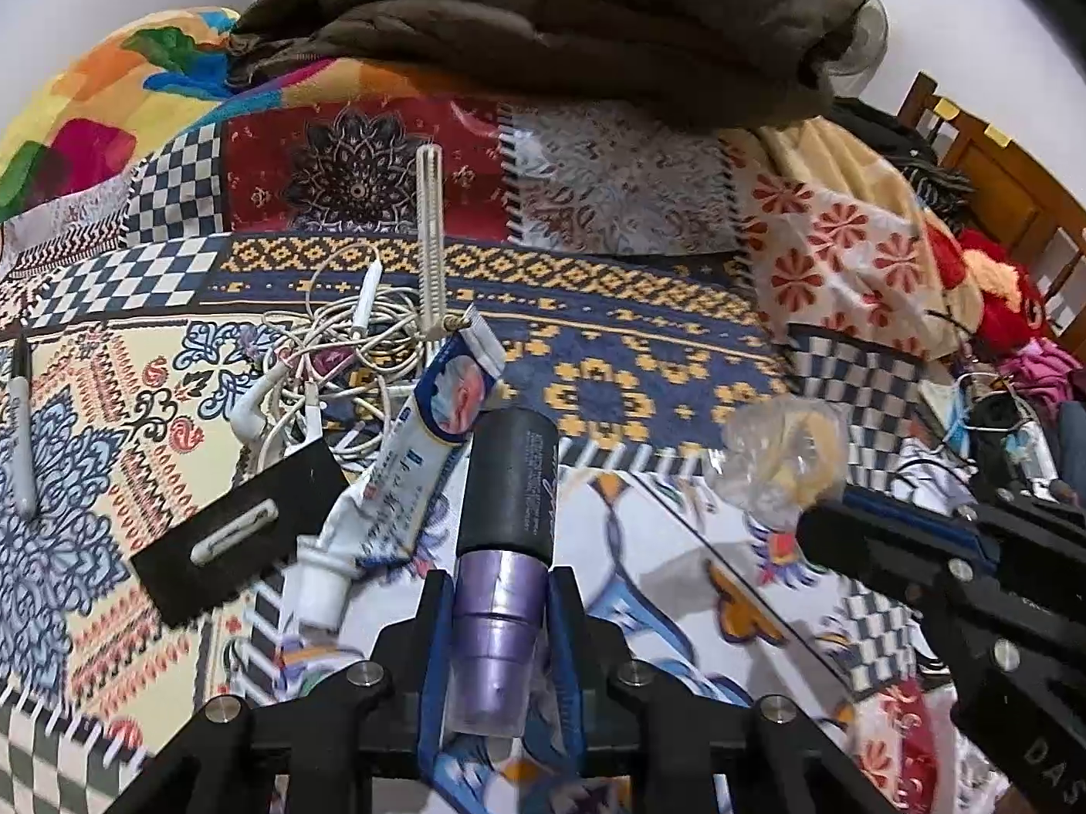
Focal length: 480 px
For the patchwork bedspread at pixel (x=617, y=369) versus the pale comb, closer to the camera is the pale comb.
The nearer to the camera, of the white toothpaste tube at pixel (x=417, y=462) and the black-and-purple tube at pixel (x=505, y=539), is the black-and-purple tube.
Looking through the camera, the white clip is about 5 inches away.
